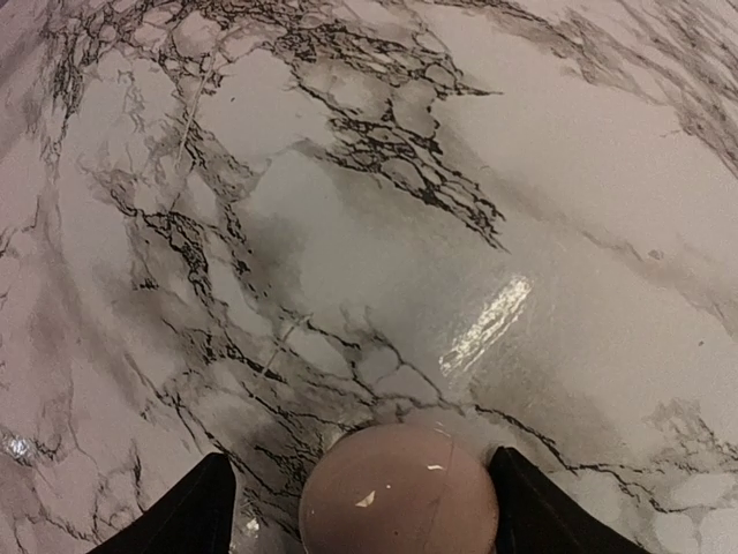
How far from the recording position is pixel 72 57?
0.566ft

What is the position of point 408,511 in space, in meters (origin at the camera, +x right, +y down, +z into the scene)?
(0.011, 0.052, 0.077)

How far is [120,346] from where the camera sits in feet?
0.39

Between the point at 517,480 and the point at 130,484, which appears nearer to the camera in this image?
the point at 517,480

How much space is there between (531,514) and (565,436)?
0.03 metres

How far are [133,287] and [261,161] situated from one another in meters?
0.06

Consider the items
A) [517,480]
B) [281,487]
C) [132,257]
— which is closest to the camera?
[517,480]

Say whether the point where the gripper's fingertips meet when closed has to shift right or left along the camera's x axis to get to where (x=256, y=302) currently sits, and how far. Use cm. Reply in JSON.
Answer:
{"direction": "left", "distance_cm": 3.2}

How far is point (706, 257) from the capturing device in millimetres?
101

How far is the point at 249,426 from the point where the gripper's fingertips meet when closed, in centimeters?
3.7

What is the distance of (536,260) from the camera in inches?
4.29

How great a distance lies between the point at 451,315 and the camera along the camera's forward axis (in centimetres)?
10.8

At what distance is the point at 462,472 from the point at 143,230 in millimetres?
128

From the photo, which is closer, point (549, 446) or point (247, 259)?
point (549, 446)

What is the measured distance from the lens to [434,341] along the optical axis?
0.352ft

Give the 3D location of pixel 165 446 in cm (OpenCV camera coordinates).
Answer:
(-6.2, 5.4, 10.8)

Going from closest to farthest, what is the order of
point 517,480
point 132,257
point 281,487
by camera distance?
point 517,480, point 281,487, point 132,257

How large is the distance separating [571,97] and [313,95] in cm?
9.5

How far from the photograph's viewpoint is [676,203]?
10.7 cm

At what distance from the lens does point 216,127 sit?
0.14 metres

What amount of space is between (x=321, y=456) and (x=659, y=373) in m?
0.10

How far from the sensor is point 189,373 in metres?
0.11

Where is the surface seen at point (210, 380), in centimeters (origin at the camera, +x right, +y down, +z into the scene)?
(-4.5, 3.2, 11.2)

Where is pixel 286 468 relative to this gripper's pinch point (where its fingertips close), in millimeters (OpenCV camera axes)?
(-22, 3, 9)

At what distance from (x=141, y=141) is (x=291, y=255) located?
0.09m

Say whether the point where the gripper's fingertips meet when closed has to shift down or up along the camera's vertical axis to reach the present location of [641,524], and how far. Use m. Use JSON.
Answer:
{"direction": "down", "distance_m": 0.025}

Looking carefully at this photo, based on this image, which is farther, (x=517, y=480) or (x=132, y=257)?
(x=132, y=257)
